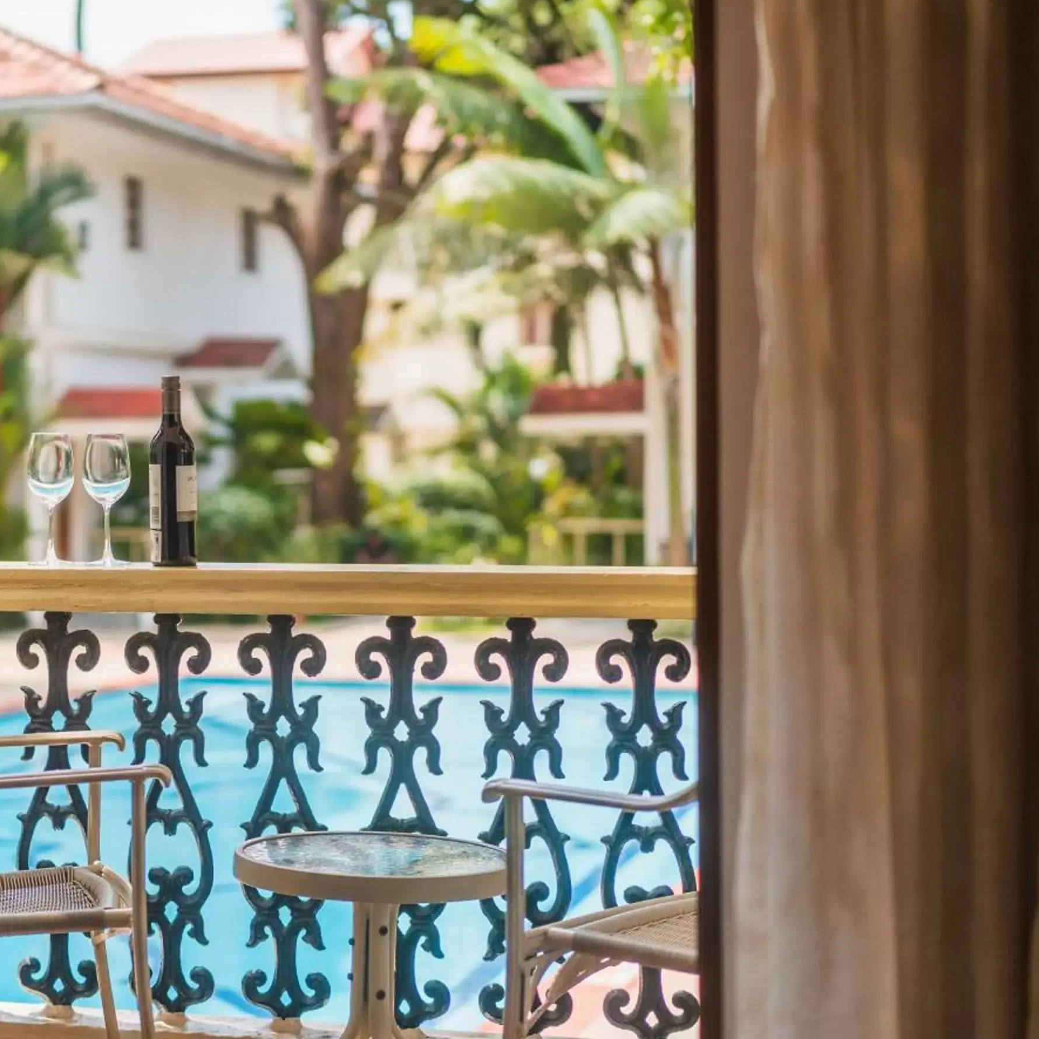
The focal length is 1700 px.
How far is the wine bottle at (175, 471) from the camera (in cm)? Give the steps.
Edge pixels: (173, 376), (173, 566)
Actual span ≈ 35.4 cm
Apparent span = 566 − 376 = 190 px
Depth = focal length × actual span / apparent span = 1700 × 35.4 / 190 = 316.7 cm
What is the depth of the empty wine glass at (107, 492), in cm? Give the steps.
Edge pixels: (106, 434), (106, 565)
Actual span ≈ 25.1 cm
Apparent span = 565 − 434 = 131 px
Depth = focal length × actual span / apparent span = 1700 × 25.1 / 131 = 325.7 cm
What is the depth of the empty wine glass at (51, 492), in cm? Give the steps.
Edge pixels: (50, 431), (50, 565)
Actual span ≈ 25.7 cm
Apparent span = 565 − 431 = 134 px
Depth = focal length × actual span / apparent span = 1700 × 25.7 / 134 = 326.0 cm
